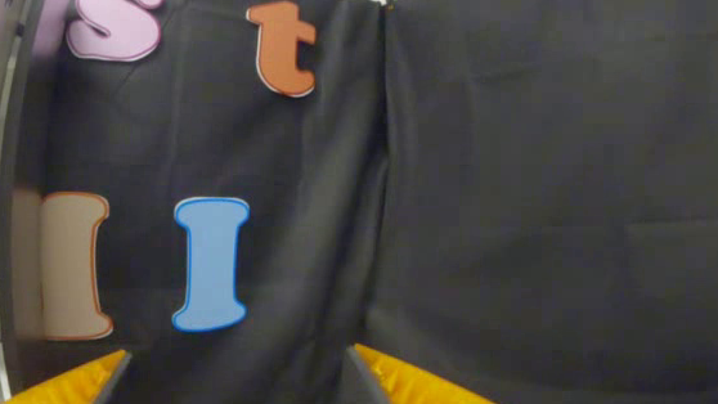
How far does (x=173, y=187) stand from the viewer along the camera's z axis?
0.710 metres

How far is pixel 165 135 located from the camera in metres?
0.702

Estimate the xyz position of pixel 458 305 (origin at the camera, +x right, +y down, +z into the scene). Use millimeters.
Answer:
(214, 234, 804)

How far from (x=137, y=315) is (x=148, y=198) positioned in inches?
10.23

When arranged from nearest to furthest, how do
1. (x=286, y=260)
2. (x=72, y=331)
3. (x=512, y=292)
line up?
(x=72, y=331) < (x=512, y=292) < (x=286, y=260)

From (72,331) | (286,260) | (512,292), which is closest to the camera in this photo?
(72,331)

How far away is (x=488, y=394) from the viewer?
71.0 cm

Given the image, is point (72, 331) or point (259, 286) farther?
point (259, 286)

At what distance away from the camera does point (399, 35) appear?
101.2 cm

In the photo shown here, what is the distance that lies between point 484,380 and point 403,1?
41.19 inches

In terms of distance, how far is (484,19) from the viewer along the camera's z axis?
2.772 ft

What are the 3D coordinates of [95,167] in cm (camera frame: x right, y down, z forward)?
(-46.4, -6.7, 61.7)

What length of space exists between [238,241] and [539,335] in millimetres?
624

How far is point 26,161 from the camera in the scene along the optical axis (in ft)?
1.101

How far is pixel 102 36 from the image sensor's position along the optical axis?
2.021 feet

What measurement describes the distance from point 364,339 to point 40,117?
84.8cm

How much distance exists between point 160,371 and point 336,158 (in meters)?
0.635

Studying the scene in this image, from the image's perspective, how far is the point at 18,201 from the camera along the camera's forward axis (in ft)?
1.014

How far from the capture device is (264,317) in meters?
0.813

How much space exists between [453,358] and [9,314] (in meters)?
0.772

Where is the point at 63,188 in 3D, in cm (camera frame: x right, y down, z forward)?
(-50.7, -2.2, 57.6)

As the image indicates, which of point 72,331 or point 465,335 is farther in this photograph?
point 465,335
